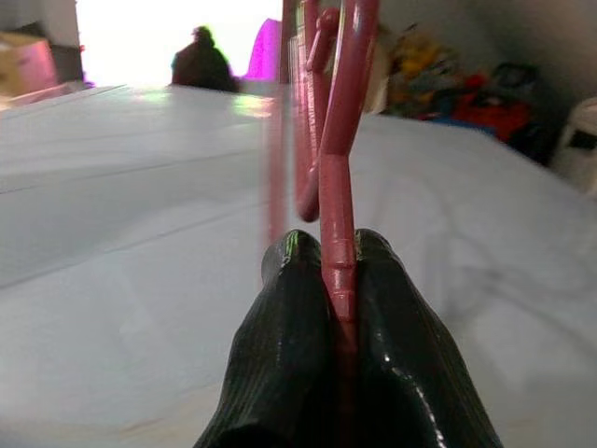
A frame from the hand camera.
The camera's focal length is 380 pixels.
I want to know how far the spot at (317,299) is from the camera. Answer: I'd say 65 millimetres.
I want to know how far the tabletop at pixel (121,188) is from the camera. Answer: I'd say 287 millimetres.
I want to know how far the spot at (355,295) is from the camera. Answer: I'd say 69 millimetres.
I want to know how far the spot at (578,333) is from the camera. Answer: I'd say 217 millimetres.
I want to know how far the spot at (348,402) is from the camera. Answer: I'd say 62 millimetres.
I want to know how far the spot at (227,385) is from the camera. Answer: I'd say 59 millimetres.
